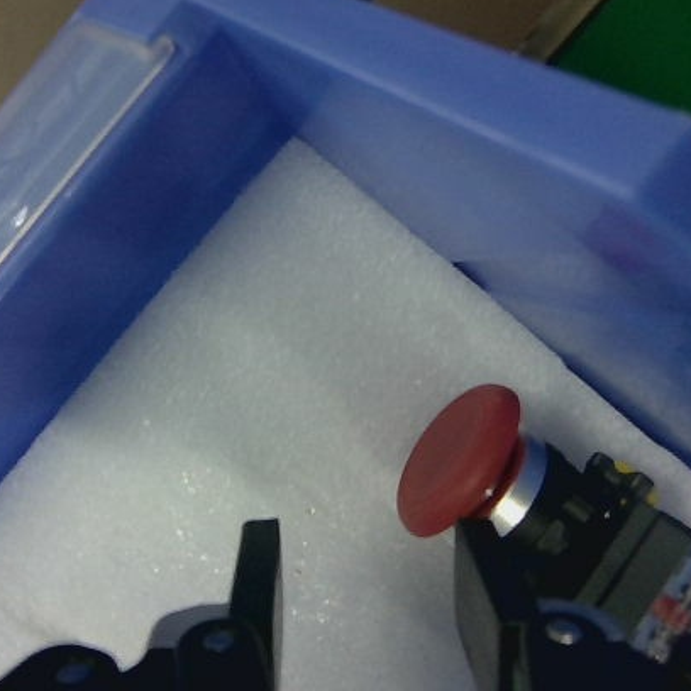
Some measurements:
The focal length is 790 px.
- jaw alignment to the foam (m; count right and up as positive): (-0.021, 0.028)
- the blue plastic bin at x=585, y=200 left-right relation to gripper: right
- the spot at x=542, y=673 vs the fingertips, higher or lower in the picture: lower
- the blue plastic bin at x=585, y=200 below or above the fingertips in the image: above
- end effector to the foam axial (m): 0.041
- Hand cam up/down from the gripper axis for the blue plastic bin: up
